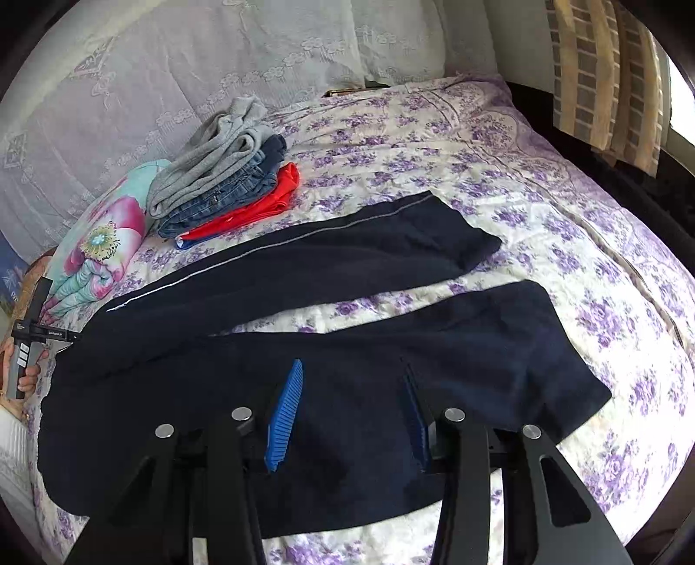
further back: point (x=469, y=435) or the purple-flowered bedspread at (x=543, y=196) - the purple-flowered bedspread at (x=543, y=196)
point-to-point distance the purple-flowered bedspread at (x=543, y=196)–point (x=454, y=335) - 35.2 cm
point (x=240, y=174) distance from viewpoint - 36.8 cm
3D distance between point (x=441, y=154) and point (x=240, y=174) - 40.0 cm
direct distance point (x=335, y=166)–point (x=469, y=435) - 52.0 cm
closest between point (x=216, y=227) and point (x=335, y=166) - point (x=216, y=227)
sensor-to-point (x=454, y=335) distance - 20.8 cm
